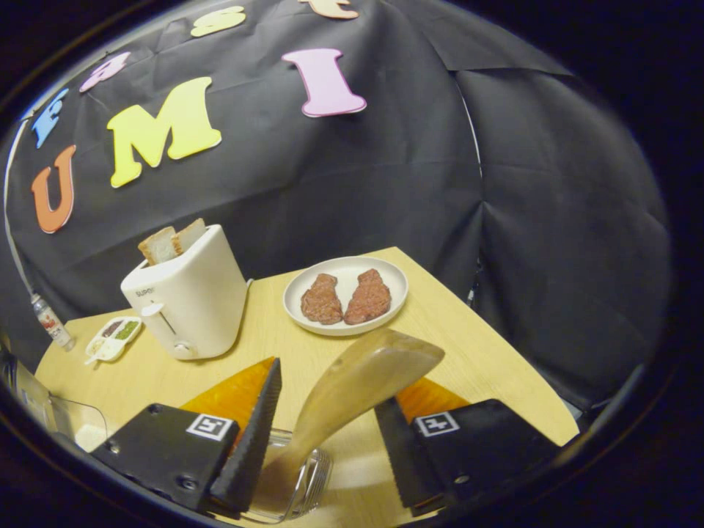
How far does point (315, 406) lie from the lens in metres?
0.087

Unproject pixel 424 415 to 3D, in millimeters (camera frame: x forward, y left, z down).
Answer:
(79, -34, 73)

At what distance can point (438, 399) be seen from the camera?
0.303ft

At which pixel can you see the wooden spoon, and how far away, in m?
(359,381), 0.080 m

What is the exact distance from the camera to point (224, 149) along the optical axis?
17.86 inches

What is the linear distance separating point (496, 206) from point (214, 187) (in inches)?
31.86

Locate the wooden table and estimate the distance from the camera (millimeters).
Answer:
(469,352), 239 millimeters

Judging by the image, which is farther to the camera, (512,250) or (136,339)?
(512,250)

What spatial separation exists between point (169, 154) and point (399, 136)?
609mm

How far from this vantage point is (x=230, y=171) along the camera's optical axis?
476 millimetres

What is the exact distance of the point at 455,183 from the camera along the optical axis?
63.5 centimetres

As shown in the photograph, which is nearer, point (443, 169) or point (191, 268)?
point (191, 268)

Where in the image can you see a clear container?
(81,429)

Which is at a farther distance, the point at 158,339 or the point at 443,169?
the point at 443,169

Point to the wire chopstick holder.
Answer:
(304, 481)

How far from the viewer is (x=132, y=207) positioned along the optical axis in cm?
41.4

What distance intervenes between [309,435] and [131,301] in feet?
0.945

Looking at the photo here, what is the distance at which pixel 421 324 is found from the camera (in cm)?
30.0

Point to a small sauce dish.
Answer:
(114, 336)

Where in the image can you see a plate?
(347,282)

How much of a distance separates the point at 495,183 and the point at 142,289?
87.9 centimetres

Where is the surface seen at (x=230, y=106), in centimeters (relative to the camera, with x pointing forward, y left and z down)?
(41.4, 28.6, -46.1)

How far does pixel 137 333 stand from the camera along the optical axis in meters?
0.321
